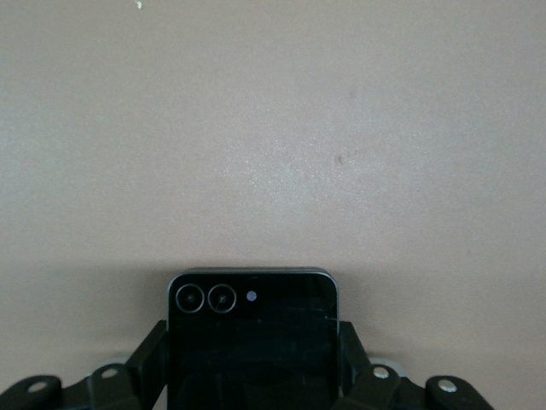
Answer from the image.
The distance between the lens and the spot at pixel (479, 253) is 0.151 metres.
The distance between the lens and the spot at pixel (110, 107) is 0.154 metres.
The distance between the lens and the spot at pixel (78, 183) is 0.152 metres.
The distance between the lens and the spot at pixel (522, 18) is 0.157 metres.
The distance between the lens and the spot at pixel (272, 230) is 0.151 metres.
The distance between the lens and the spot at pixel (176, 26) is 0.156 metres.
